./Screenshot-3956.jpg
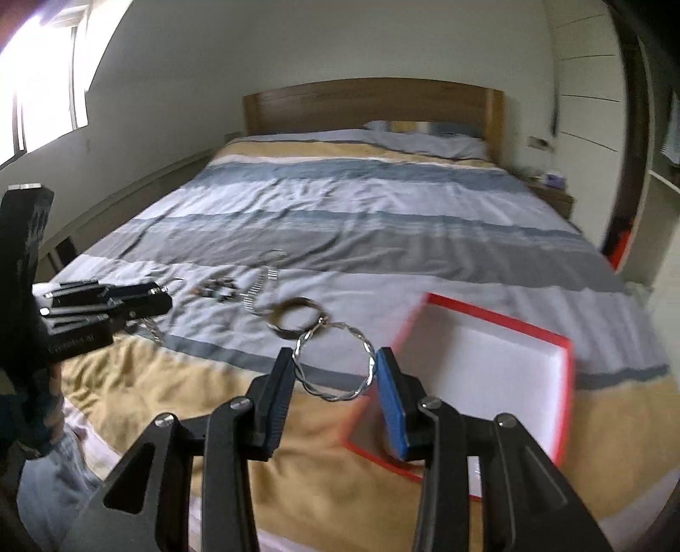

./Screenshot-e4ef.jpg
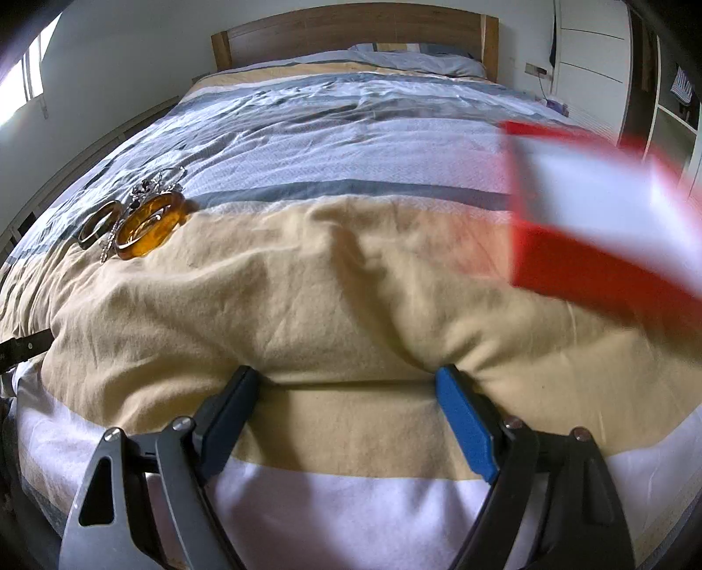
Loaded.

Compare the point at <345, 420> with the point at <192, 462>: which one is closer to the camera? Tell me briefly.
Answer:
Should be the point at <192, 462>.
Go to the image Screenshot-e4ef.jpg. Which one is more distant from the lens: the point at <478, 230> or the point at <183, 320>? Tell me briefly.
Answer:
The point at <478, 230> is deeper.
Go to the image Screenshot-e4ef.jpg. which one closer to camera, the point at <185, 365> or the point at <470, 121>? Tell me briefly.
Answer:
The point at <185, 365> is closest.
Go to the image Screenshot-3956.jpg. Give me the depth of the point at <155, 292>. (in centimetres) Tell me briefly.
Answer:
16.9 centimetres, roughly.
